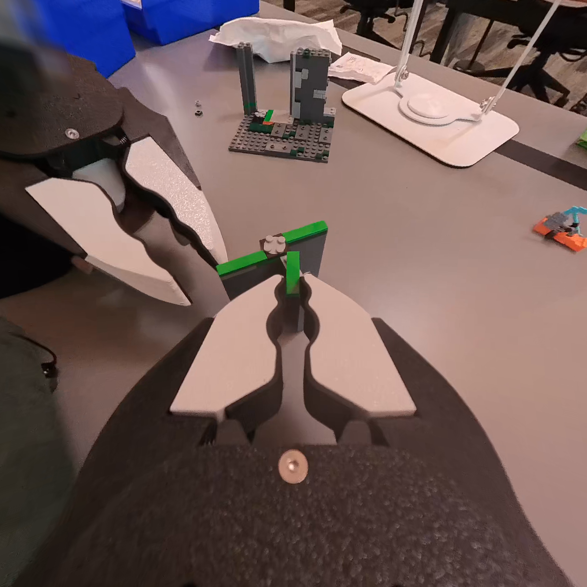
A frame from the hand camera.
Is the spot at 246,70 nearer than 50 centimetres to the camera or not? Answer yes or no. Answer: Yes.
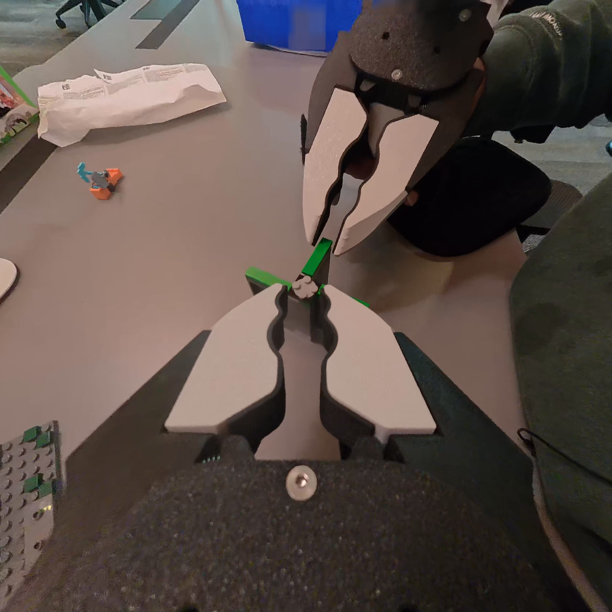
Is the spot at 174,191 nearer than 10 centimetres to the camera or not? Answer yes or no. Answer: No.
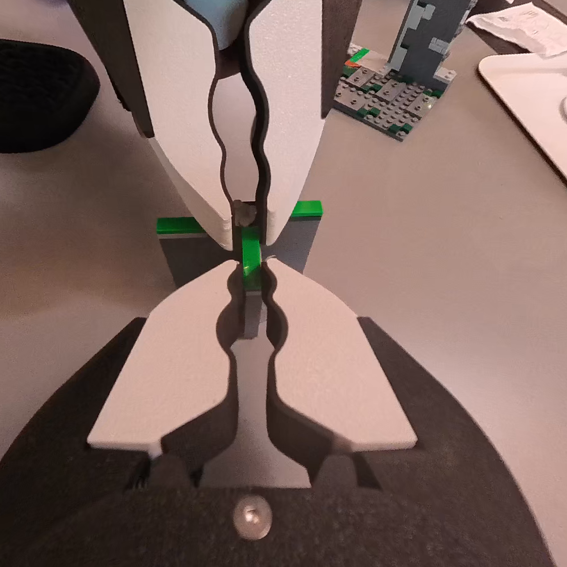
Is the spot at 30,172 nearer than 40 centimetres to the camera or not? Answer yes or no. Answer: Yes.
